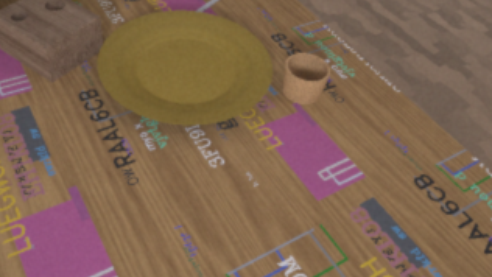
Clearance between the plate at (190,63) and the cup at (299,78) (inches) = 0.5
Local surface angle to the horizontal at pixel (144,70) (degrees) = 2
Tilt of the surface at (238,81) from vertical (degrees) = 70
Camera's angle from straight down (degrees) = 42
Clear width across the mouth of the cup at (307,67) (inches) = 1.7
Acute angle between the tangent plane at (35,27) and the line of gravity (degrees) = 89
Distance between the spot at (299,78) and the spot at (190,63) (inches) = 4.9
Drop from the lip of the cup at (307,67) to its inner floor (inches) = 1.2
